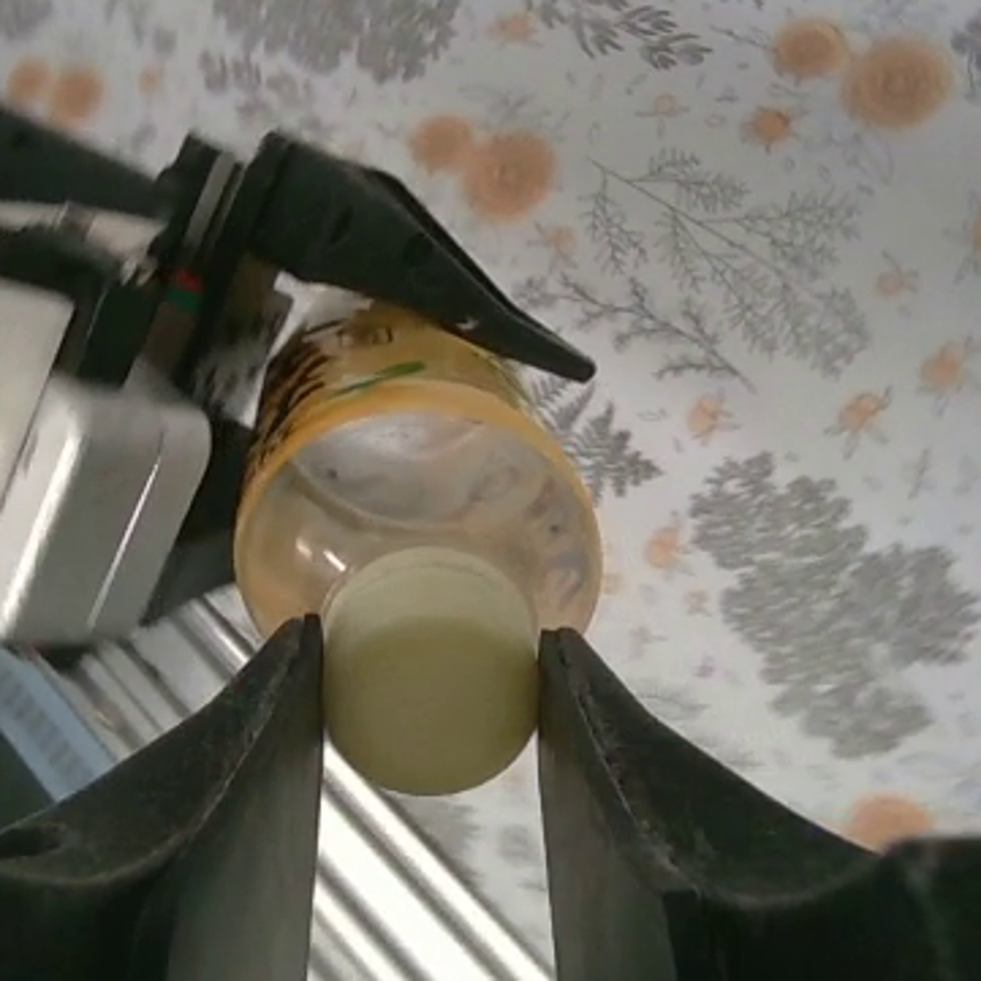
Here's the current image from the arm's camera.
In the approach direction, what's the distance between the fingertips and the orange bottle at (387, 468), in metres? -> 0.039 metres
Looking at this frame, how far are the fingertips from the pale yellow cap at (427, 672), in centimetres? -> 1.0 centimetres
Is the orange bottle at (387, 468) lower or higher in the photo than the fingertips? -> higher
